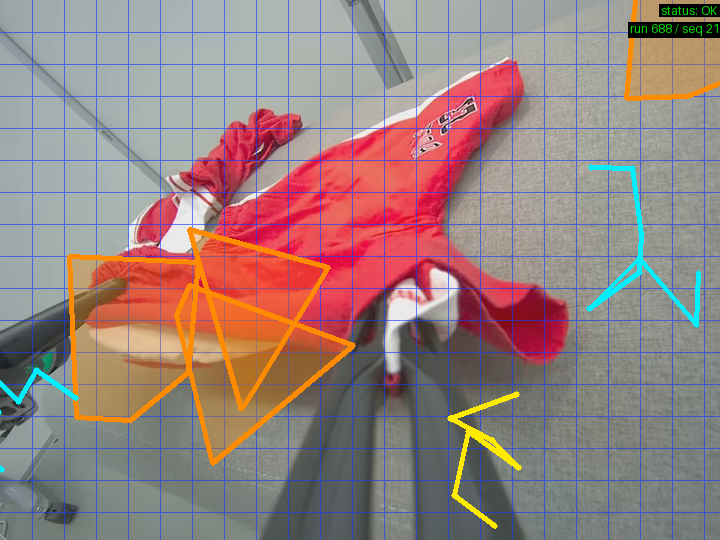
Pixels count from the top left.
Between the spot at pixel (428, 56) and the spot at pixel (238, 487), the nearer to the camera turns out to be the spot at pixel (238, 487).
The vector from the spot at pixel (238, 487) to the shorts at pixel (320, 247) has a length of 0.174 m.
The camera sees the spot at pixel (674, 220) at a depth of 0.159 m.
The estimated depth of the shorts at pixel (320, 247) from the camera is 0.259 m.
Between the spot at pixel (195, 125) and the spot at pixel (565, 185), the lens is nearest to the spot at pixel (565, 185).
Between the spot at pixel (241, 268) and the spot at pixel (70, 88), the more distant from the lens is the spot at pixel (70, 88).
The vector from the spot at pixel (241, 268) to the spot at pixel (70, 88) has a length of 1.223 m.
